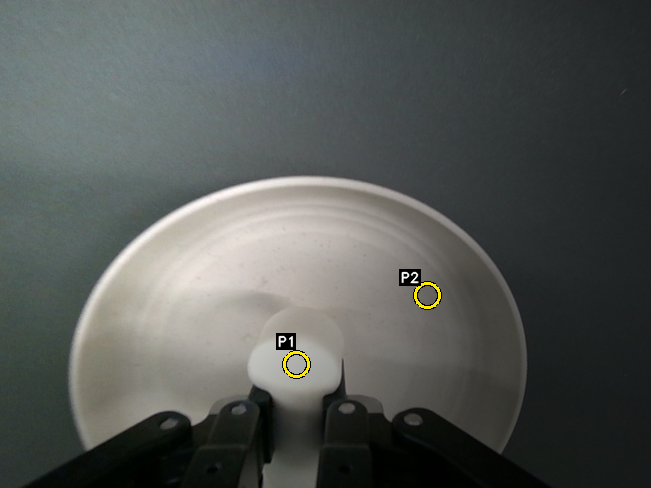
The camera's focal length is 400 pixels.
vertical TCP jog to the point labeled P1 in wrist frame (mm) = 27 up
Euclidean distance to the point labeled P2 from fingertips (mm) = 72
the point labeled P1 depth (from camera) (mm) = 129
